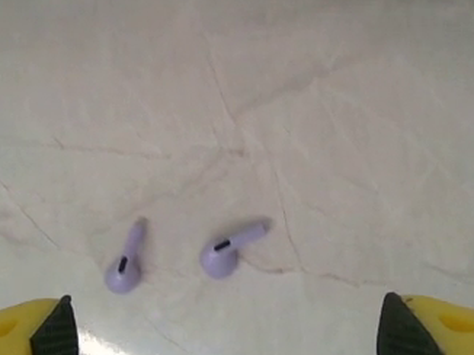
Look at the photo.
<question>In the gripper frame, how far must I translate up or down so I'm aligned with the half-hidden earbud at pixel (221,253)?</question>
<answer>down: 90 millimeters</answer>
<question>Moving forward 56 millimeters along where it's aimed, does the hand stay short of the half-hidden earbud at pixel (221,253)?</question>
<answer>yep</answer>
